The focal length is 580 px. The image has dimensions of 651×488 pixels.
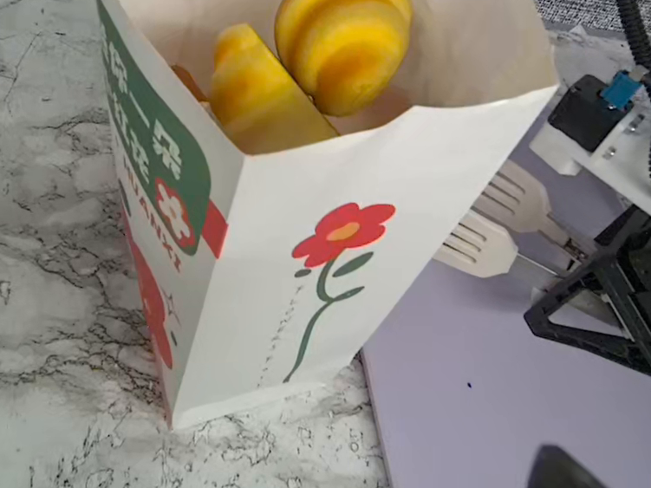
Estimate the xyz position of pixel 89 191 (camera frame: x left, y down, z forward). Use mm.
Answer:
(174, -36, 406)

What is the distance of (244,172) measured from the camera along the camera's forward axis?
15.4 centimetres

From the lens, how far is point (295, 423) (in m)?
0.386

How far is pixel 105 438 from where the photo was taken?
13.54 inches

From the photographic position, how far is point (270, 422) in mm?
380

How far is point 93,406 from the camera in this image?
0.348m

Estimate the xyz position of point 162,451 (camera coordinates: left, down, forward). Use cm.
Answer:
(9.8, 11.2, 35.2)

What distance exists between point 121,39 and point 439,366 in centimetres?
32.4

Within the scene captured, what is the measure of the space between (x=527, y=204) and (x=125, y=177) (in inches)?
11.07

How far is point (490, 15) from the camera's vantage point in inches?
9.02

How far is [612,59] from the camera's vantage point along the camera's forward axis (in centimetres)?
68.1

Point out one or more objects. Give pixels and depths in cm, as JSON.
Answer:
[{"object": "striped roll", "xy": [343, 46], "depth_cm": 23.9}]

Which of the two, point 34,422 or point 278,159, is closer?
point 278,159

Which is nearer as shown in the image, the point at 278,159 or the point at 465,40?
the point at 278,159

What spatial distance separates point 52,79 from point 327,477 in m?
0.341

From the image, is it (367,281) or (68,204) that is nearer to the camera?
(367,281)

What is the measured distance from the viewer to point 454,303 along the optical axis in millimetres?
457

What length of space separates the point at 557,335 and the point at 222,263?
0.929ft
